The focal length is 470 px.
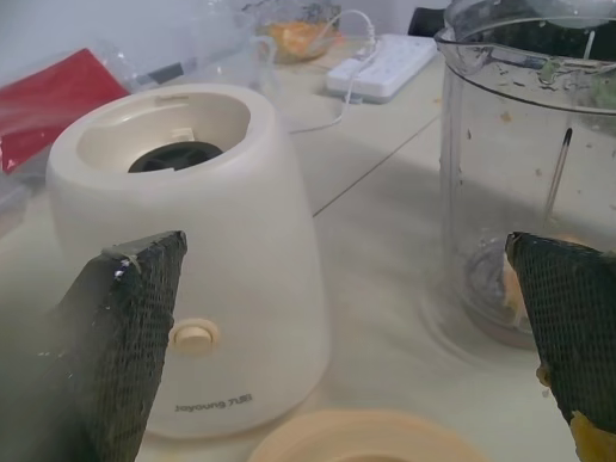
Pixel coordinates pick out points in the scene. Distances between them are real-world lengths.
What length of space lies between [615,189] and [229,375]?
0.606ft

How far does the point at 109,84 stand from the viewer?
1.596 feet

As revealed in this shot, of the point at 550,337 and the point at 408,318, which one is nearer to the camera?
the point at 550,337

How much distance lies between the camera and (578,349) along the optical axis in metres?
0.077

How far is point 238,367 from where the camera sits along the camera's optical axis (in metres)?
0.222

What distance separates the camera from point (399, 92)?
1.904 feet

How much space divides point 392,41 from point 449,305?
0.474m

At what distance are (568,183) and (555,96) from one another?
3.8 cm

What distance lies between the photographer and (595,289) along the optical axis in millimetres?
74

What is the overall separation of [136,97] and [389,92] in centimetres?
37.5

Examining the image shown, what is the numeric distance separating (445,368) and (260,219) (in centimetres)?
15.1

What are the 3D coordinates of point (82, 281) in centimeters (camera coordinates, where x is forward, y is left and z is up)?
(6.8, 3.3, -0.7)

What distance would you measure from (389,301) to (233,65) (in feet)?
1.203

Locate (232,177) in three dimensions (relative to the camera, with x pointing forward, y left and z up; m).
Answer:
(0.189, 0.031, 0.022)

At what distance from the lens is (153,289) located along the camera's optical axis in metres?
0.080

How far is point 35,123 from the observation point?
44.1cm

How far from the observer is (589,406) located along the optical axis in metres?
0.074

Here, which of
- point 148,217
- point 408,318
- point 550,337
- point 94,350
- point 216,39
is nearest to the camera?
point 94,350

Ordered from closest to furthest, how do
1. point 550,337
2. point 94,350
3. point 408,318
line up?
point 94,350, point 550,337, point 408,318

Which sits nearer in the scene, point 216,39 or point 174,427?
point 174,427

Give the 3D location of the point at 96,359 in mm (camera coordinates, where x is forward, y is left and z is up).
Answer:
(61, 27, -17)

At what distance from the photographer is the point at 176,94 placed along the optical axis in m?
0.235

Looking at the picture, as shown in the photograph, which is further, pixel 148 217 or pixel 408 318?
pixel 408 318
